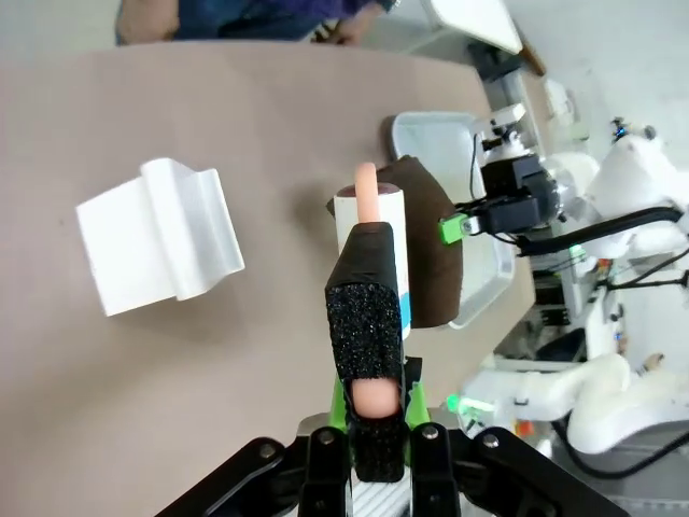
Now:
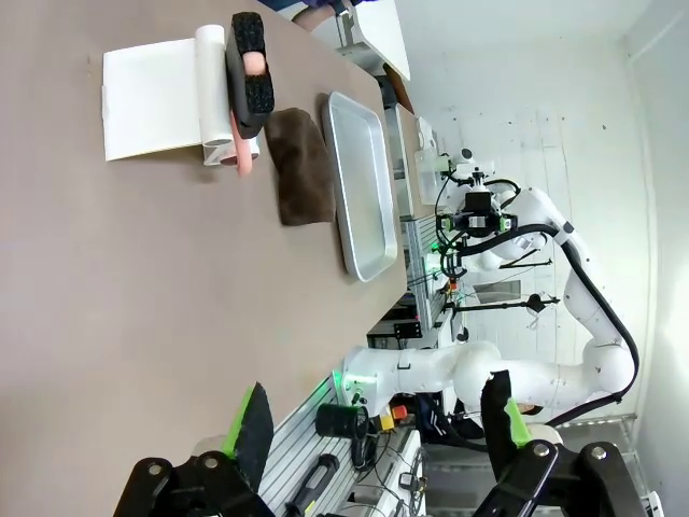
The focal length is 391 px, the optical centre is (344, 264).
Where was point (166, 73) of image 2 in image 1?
[130, 222]
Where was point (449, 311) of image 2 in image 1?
[601, 290]
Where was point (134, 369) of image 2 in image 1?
[171, 482]
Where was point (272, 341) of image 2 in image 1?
hidden
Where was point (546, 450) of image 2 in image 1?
on the gripper
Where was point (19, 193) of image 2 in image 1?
[35, 369]
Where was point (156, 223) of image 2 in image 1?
[175, 354]
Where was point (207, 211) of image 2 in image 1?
[234, 323]
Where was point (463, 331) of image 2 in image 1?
[617, 309]
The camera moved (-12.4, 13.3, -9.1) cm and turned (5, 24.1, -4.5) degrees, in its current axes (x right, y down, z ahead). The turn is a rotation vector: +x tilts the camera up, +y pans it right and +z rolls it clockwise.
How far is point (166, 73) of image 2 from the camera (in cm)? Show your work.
Same point in image 1: (130, 222)
Lens distortion: too large to triangulate
Estimated depth ≈ 28.5 cm
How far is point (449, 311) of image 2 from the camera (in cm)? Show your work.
Same point in image 1: (601, 290)
Lens distortion: too large to triangulate
Estimated depth ≈ 244.8 cm
